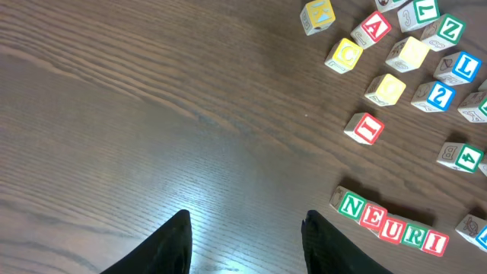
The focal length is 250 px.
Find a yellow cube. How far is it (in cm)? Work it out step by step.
Location: (342, 59)
Edges: (331, 49), (356, 63)
Size in the image = √((356 − 331)² + (63 − 49)²) = 29 px
Physical size ≈ 3.5 cm
Distance from the camera = focal length × physical size ÷ size in the image = 250 × 3.5 ÷ 29 = 30.2 cm
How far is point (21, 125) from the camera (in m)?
0.326
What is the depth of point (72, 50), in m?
0.322
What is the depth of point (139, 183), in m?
0.335
